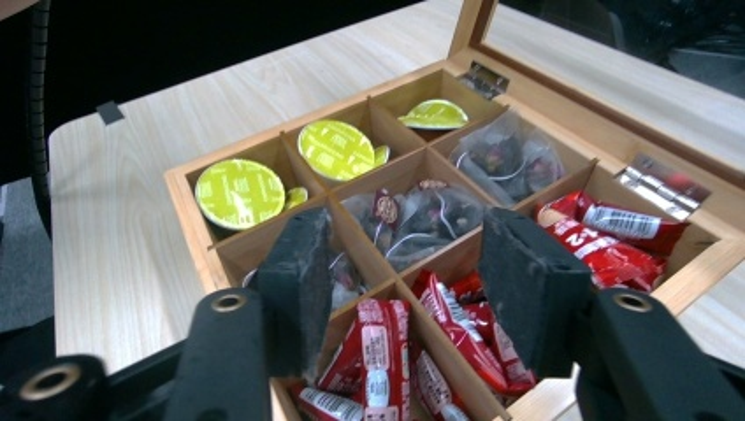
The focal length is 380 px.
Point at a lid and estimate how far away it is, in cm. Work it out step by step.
Position in the image: (239, 190)
Endpoints: (195, 194), (283, 194)
Size in the image = 283 - 195 = 88 px
Actual size ≈ 5.2 cm
Depth = focal length × actual size / size in the image = 380 × 5.2 / 88 = 22.5 cm
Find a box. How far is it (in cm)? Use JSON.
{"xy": [619, 155], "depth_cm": 21.7}
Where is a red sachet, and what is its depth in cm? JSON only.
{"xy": [652, 232], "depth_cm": 19.2}
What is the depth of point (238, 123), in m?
0.400
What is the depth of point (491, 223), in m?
0.092
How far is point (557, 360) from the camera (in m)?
0.073
